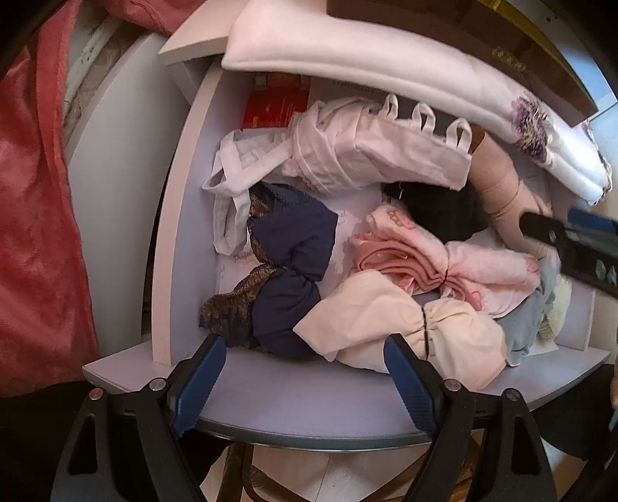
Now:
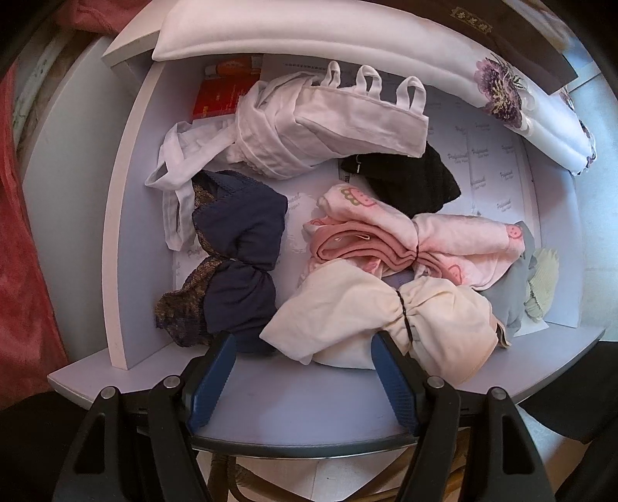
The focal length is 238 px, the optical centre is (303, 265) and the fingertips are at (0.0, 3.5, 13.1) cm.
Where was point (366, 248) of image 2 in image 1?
[403, 266]
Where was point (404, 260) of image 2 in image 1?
[434, 281]
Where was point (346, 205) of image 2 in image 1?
[390, 225]
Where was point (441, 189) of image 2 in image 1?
[471, 220]
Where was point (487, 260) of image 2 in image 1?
[505, 290]
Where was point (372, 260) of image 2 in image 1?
[406, 277]
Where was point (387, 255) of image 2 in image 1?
[420, 274]
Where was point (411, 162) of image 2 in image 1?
[448, 194]
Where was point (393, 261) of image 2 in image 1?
[424, 281]
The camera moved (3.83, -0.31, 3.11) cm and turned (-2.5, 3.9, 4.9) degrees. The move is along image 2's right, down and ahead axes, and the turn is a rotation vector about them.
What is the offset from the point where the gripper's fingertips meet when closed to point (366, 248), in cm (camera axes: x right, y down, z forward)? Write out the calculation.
Same point in image 1: (403, 266)
Lens distortion: too large to triangulate
Depth ≈ 15.3 cm
Right of the camera = (x - centre x) * depth / focal length = (366 - 303) * 15.3 / 238 = 4.1 cm
Down from the camera = (y - centre y) * depth / focal length = (248 - 265) * 15.3 / 238 = -1.1 cm
From the fingertips = (right, down, depth) - fingertips = (4.1, -1.1, 15.3) - (0.0, 3.5, 13.1) = (4.1, -4.6, 2.2) cm
Between the fingers? no
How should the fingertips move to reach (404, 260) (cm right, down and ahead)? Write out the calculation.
Same point in image 1: (434, 281)
Lens distortion: too large to triangulate
Depth ≈ 15.5 cm
Right of the camera ≈ 7.0 cm
Down from the camera ≈ -0.4 cm
From the fingertips = (right, down, depth) - fingertips = (7.0, -0.4, 15.5) - (0.0, 3.5, 13.1) = (7.0, -3.9, 2.4) cm
Between the fingers? no
